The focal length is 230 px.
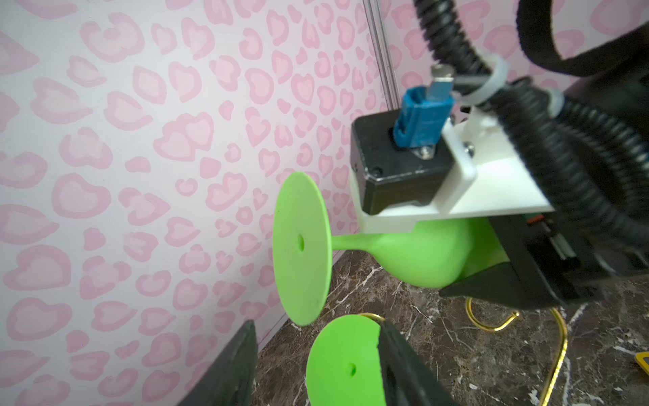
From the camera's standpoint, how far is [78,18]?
34.5cm

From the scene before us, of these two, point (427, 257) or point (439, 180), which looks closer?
point (439, 180)

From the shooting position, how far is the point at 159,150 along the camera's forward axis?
1.421ft

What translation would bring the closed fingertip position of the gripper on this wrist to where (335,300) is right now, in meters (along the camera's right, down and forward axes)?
(0.050, 0.201, 0.528)

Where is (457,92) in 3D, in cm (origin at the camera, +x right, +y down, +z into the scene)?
(4.1, -3.0, 6.5)

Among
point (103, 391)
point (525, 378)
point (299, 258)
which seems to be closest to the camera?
point (299, 258)

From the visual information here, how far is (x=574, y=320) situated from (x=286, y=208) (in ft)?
1.878

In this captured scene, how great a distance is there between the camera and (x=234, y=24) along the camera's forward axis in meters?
0.471

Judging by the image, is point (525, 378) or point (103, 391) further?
point (103, 391)

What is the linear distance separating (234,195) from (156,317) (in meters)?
0.287

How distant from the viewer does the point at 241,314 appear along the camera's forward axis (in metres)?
0.593

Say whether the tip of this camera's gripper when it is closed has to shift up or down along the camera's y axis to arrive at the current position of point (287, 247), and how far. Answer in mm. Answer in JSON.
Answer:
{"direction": "up", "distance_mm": 26}

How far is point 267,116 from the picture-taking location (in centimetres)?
54.8

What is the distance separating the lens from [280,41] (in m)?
0.533

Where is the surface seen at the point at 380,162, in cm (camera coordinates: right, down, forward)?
(2.2, -1.3, 7.7)

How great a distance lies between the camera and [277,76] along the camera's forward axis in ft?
1.783

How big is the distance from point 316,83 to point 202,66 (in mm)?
279

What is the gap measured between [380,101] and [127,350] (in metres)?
0.895

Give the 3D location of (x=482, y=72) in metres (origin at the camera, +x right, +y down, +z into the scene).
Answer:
(0.047, -0.034, 0.064)

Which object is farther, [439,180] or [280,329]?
[280,329]

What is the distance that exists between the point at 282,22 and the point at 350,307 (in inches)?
26.34

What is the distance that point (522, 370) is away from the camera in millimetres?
379

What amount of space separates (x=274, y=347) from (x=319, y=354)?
480mm

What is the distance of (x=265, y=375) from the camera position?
55.2cm

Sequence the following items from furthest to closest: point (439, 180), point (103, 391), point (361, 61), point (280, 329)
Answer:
point (361, 61)
point (280, 329)
point (103, 391)
point (439, 180)

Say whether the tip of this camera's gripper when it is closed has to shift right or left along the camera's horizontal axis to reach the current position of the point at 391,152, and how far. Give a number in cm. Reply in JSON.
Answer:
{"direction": "right", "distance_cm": 2.6}

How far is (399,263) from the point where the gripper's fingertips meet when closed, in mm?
72
